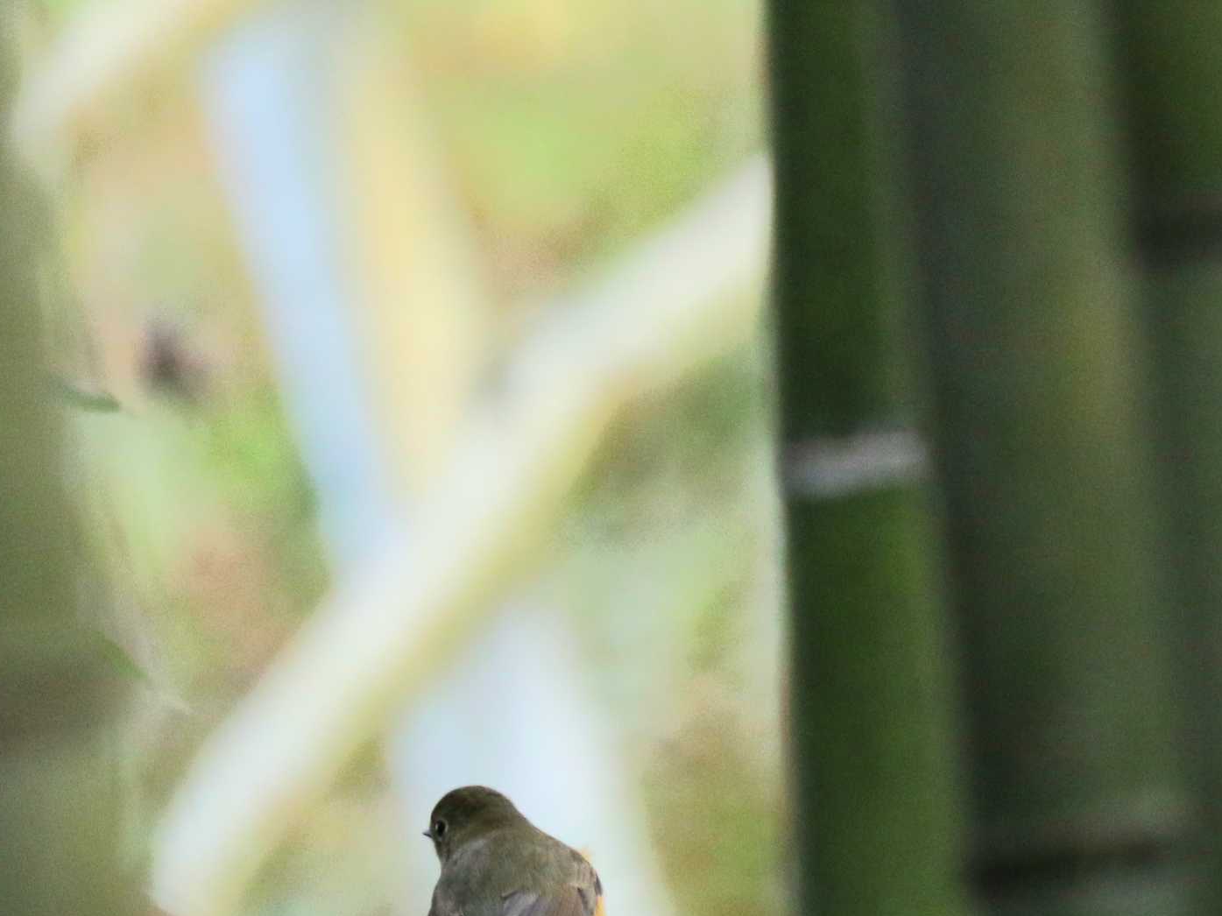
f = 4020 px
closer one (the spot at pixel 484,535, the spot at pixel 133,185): spot at pixel 484,535
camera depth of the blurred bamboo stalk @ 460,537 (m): 3.2
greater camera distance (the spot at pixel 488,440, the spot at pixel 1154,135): spot at pixel 488,440
